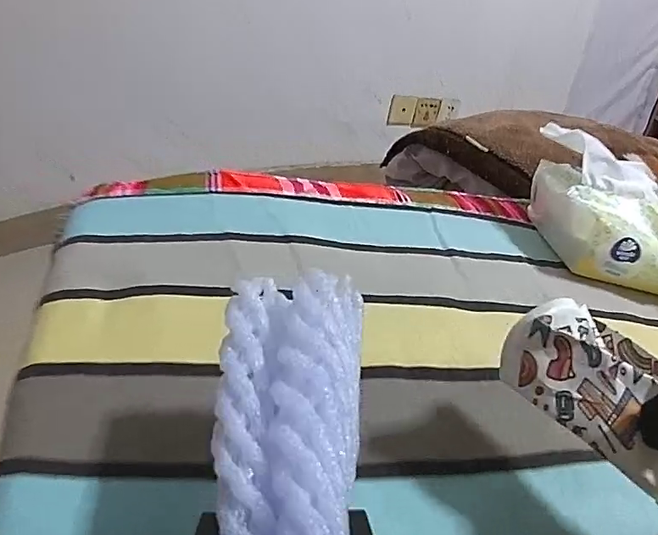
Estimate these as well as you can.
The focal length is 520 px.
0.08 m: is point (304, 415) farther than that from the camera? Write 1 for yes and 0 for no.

1

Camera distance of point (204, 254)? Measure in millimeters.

~280 mm.

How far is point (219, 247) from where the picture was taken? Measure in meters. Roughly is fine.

~0.29 m.

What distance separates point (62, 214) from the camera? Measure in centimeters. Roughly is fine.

~107 cm.

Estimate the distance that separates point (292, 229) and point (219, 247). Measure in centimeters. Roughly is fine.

~5 cm.

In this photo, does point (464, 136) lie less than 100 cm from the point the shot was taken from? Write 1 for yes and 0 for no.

1

